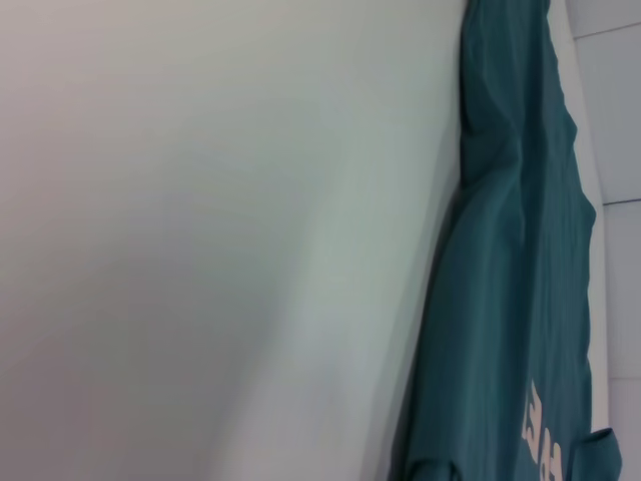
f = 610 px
how about point (457, 25), is it farther than 890 millimeters from the camera
Yes or no? no
Work out how far point (167, 409) is from the camera's viewpoint. around 126 millimeters
Tell me the distance between point (111, 62) and point (457, 25). around 284 millimeters
Quick one: depth of point (111, 62)? around 120 millimeters
Calculate the distance from point (167, 409) to point (175, 185). around 47 millimeters
Between point (562, 15) and point (175, 185), which is further from where the shot was taken? point (562, 15)
Pick the farther one: point (537, 210) or point (111, 235). point (537, 210)
Measure the straight-line distance from point (537, 210) to point (111, 235). around 405 millimeters
